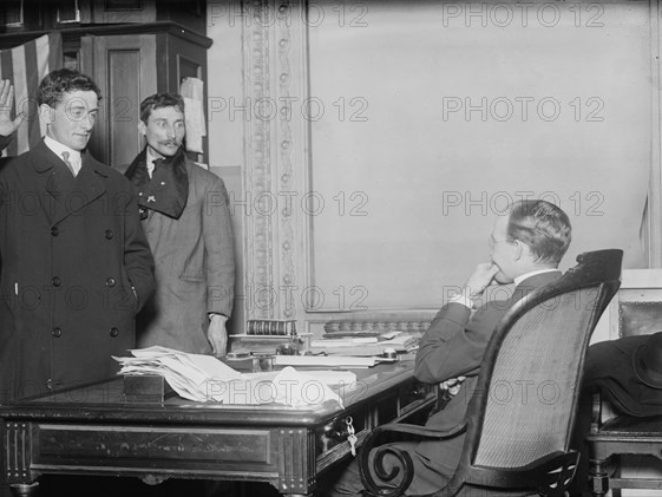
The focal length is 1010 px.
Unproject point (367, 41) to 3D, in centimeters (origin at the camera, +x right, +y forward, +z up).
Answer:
(22, 600, 122)

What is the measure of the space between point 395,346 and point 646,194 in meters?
2.16

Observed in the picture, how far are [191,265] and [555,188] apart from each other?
2120mm

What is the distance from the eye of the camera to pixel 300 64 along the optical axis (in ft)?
19.7

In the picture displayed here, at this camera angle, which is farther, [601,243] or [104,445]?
[601,243]

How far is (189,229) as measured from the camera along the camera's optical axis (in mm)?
4936

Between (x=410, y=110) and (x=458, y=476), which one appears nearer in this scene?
(x=458, y=476)

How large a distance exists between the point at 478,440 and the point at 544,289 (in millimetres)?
461

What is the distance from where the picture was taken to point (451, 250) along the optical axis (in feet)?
19.1

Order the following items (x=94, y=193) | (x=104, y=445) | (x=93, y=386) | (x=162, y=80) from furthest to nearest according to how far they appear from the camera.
(x=162, y=80) → (x=94, y=193) → (x=93, y=386) → (x=104, y=445)

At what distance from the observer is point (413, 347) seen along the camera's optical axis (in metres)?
4.29

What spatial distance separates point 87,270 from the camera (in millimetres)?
3992

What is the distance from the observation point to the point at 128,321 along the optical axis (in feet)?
13.3

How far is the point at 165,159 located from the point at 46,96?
0.96m

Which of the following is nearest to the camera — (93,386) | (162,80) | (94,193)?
(93,386)

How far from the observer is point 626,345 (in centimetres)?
419

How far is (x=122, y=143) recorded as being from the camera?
224 inches

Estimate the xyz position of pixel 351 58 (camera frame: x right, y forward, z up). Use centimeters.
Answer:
(12, 601, 113)

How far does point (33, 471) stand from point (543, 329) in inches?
57.6

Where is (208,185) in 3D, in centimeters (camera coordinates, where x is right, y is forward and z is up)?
(-61, 500, 31)

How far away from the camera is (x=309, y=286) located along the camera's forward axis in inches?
237

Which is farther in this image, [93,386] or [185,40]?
[185,40]

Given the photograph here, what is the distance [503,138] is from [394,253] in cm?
91
